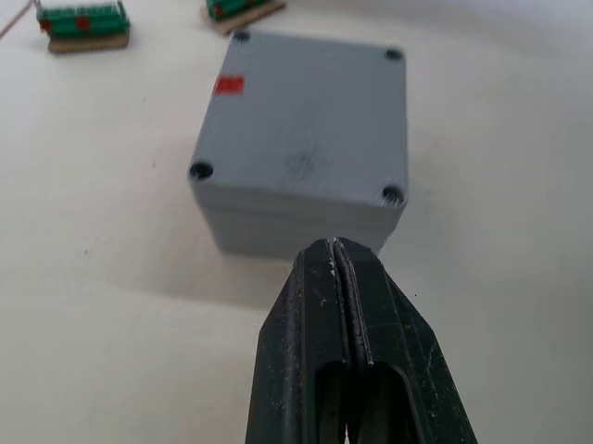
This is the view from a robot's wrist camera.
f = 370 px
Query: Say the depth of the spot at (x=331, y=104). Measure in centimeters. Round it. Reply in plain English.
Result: I'd say 13cm.
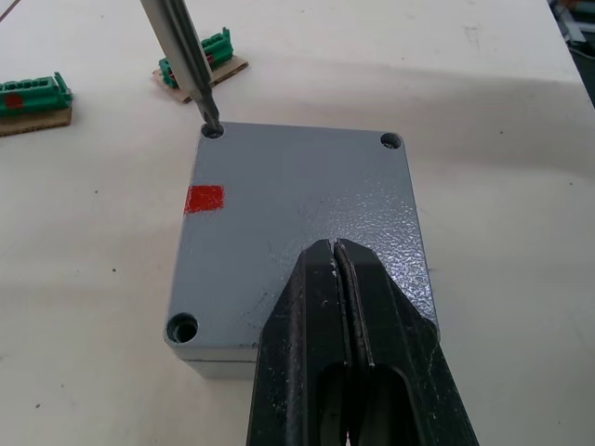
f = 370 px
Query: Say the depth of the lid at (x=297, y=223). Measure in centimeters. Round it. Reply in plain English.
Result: I'd say 11cm.
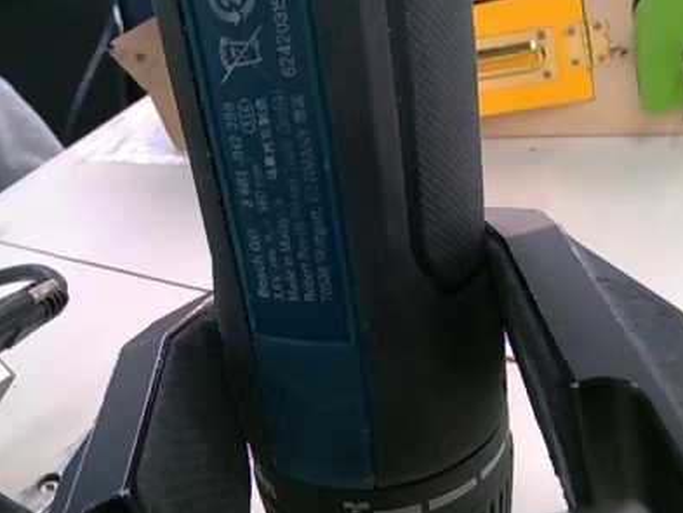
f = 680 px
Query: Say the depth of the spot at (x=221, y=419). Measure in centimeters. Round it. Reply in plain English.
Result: I'd say 8cm.
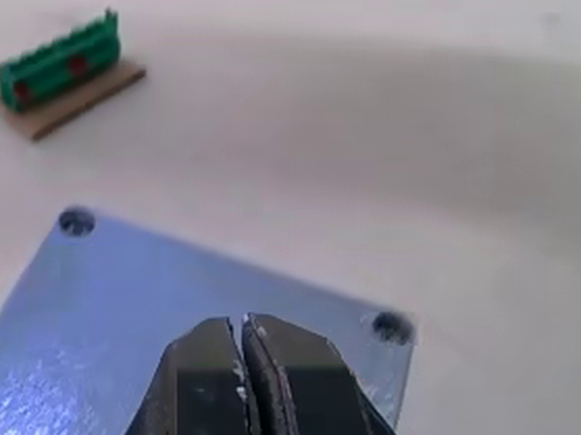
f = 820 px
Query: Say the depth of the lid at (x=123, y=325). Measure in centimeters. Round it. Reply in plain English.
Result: I'd say 15cm.
